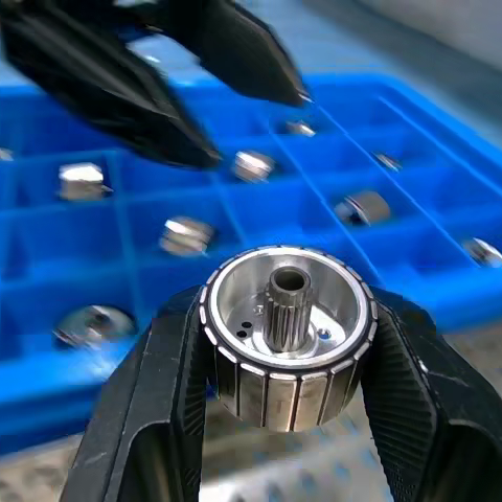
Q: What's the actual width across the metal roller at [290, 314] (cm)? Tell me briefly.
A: The metal roller at [290, 314] is approximately 3.1 centimeters in width.
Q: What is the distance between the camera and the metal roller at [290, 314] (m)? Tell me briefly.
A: From where the picture was taken, the metal roller at [290, 314] is about 0.077 meters away.
